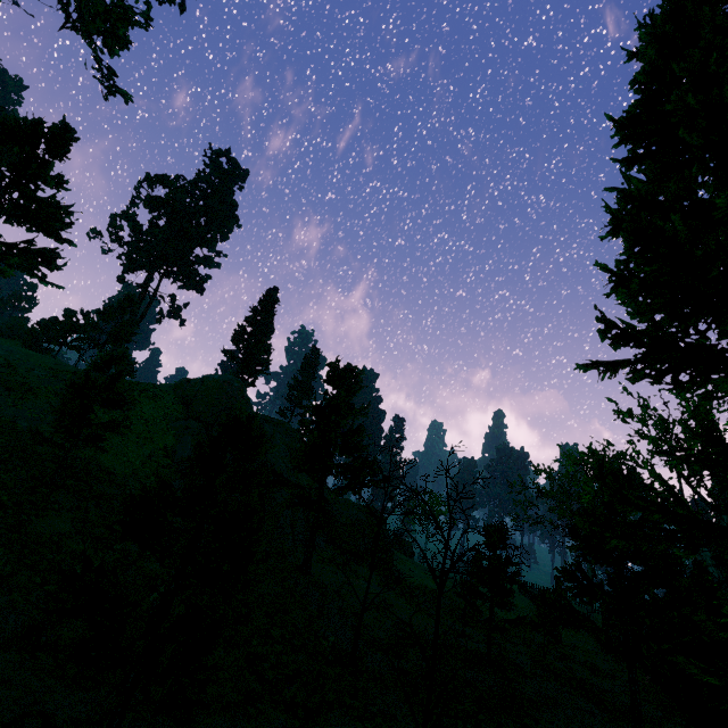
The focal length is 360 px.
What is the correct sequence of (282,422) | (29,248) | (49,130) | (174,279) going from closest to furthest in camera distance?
(29,248) → (49,130) → (282,422) → (174,279)

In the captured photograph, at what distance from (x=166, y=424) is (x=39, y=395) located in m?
8.40

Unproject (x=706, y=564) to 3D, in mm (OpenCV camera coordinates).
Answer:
(14243, 8338, 15117)

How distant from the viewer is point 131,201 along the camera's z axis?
48938 millimetres

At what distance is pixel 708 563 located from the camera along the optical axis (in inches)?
594

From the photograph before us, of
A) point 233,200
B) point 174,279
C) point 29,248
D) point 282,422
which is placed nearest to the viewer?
point 29,248

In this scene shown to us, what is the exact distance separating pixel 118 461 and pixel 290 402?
32912 millimetres

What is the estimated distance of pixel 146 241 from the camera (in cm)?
5122

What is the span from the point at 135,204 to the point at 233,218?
13.2 m

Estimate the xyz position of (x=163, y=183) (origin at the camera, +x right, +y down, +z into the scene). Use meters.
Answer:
(-25.98, -23.33, 47.09)

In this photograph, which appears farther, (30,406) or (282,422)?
(282,422)

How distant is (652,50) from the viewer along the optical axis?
429 inches

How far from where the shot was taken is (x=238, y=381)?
32.9 meters

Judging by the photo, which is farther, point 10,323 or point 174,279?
point 10,323

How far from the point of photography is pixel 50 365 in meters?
30.8

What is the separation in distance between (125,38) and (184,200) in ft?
107

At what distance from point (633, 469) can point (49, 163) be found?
33.7 metres

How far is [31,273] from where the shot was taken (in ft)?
71.9

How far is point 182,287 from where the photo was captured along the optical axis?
52438 millimetres

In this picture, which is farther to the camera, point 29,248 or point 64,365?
point 64,365

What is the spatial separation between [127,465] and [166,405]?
7.04 metres

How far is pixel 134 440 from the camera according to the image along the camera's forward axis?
2647cm

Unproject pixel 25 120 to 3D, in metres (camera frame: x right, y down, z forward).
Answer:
(-20.29, -14.63, 21.83)
